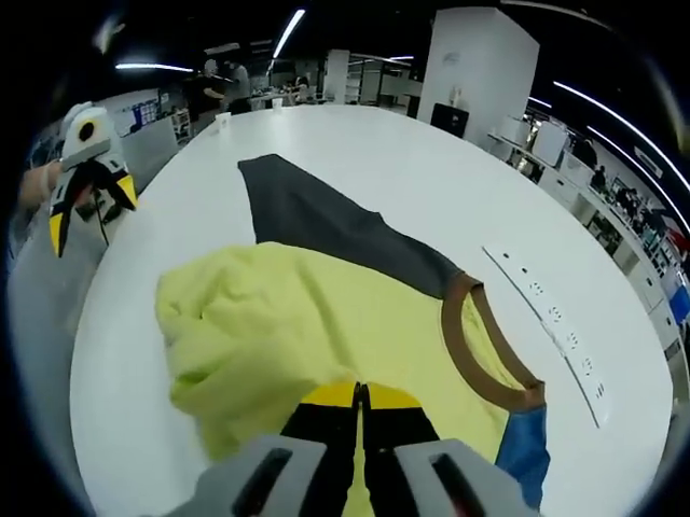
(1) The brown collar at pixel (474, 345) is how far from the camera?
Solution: 16.2 cm
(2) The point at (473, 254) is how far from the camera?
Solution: 25.1 cm
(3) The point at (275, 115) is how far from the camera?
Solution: 85.7 cm
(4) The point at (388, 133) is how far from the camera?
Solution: 65.3 cm
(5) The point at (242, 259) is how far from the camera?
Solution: 19.5 cm
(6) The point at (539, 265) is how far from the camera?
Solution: 25.7 cm
